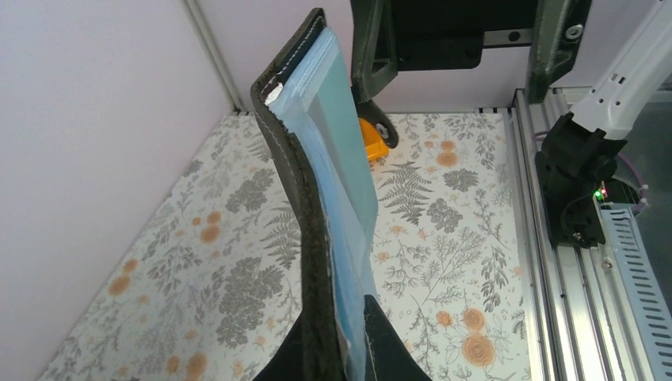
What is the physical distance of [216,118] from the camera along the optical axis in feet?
3.017

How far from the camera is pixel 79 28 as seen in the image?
557 mm

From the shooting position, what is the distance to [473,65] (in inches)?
8.16

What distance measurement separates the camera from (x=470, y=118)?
74.4 cm

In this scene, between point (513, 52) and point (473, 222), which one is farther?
point (513, 52)

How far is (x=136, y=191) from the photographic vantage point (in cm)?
68.8

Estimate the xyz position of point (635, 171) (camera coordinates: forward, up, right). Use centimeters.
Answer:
(56.5, 3.1, 49.6)

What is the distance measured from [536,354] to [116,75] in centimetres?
80.5

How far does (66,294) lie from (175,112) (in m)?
0.417

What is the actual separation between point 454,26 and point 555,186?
444mm

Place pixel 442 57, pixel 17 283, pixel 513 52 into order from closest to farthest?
1. pixel 442 57
2. pixel 17 283
3. pixel 513 52

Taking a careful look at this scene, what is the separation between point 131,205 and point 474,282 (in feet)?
2.120

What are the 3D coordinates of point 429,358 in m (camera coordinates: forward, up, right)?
(0.447, -0.221, 0.121)

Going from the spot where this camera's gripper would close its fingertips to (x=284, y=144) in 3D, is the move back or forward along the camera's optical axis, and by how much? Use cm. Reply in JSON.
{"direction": "back", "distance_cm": 2.0}

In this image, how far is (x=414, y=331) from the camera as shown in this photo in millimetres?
473

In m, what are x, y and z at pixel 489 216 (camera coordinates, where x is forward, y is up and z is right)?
(0.572, -0.045, 0.254)

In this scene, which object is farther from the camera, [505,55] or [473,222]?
[505,55]

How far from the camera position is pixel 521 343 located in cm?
43.8

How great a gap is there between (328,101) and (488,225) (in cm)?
51.8

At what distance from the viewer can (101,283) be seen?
62.5 cm

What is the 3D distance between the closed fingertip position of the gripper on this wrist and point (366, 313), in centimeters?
2.0

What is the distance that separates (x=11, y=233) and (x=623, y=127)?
0.839 meters

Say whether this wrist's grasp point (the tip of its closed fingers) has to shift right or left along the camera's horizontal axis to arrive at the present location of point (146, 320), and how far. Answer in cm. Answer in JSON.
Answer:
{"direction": "left", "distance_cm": 31.8}

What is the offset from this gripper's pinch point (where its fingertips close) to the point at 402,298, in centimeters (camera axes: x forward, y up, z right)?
(41.2, -12.6, 9.4)

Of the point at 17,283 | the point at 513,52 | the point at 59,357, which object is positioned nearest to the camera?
the point at 17,283

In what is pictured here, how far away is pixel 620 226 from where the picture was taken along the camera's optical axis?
512 mm

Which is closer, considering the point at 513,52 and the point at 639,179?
the point at 639,179
